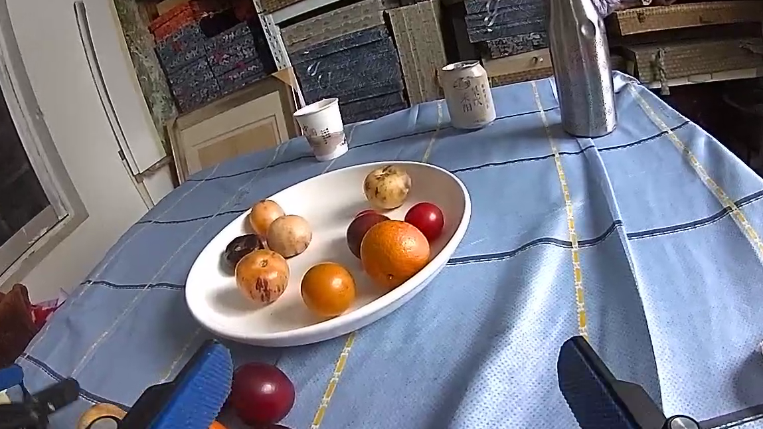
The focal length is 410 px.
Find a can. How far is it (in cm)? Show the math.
Location: (465, 84)
Edges: (445, 100), (491, 90)
Size in the image = √((491 - 445)² + (100 - 90)²) = 47 px
Real size ≈ 6.4 cm
Depth = focal length × real size / size in the image = 410 × 6.4 / 47 = 55.8 cm
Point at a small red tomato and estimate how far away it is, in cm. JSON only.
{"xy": [425, 216], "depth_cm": 32.0}
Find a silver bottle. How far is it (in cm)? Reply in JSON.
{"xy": [576, 36], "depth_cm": 38.2}
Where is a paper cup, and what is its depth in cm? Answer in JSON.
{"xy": [321, 120], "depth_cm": 58.7}
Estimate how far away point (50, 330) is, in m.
0.396
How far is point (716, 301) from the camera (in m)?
0.189
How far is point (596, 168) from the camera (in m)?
0.355
